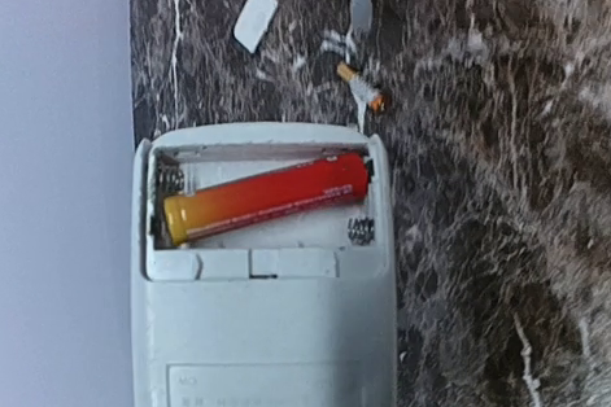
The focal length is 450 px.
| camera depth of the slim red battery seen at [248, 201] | 0.090 m. |
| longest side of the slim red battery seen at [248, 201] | 0.043 m. |
